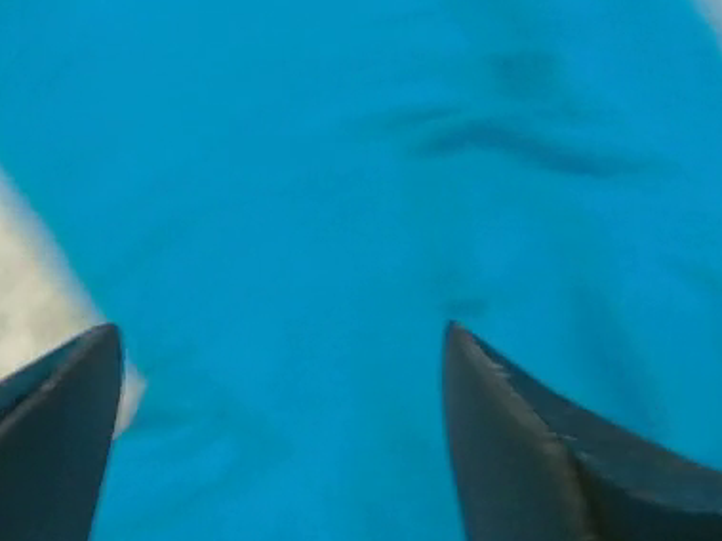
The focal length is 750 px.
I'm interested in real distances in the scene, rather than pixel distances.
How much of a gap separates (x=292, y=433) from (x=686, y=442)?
0.588 ft

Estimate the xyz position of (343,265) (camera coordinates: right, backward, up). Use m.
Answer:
(-0.008, -0.335, 0.002)

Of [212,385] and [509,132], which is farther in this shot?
[509,132]

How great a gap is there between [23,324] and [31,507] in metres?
0.23

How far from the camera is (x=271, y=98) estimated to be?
0.33m

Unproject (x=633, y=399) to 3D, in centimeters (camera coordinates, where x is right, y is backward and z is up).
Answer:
(12.4, -35.2, -5.8)

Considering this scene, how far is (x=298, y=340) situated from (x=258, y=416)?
0.04 m

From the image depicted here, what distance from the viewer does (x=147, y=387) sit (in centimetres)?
31.9

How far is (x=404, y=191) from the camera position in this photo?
0.34 metres

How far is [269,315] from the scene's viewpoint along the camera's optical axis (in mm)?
327

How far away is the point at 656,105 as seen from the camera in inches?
14.30

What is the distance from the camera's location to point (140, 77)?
12.61 inches

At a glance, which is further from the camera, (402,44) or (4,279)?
(402,44)

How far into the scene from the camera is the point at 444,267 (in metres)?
0.34

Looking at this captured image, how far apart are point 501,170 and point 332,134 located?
0.261ft

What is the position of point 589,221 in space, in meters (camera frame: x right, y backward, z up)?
(0.104, -0.349, 0.022)

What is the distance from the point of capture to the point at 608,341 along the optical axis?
352mm

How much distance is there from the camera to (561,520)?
3.20 inches

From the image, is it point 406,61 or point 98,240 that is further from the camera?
point 406,61

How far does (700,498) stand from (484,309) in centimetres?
27.7

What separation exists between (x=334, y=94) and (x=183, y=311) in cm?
11.7
